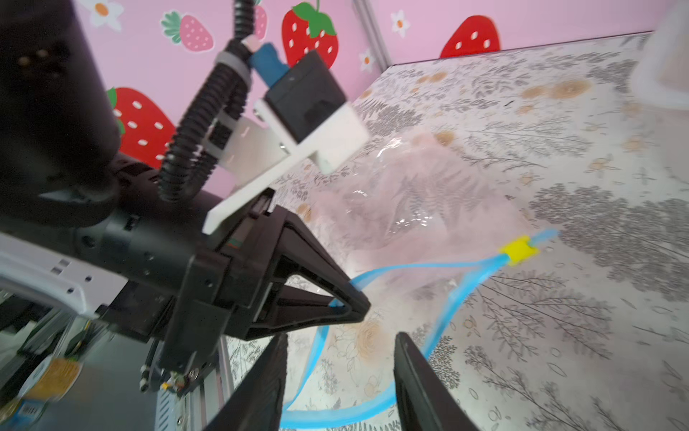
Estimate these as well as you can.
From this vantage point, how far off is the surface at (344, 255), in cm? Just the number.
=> 36.6
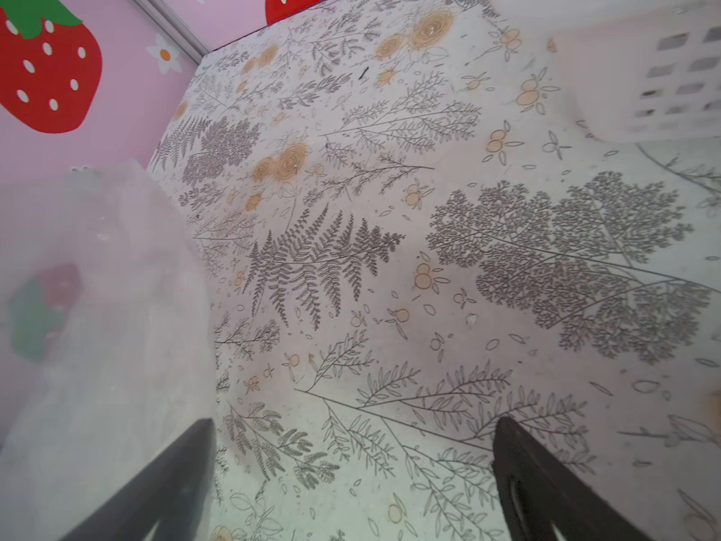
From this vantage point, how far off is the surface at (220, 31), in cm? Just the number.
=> 55.0
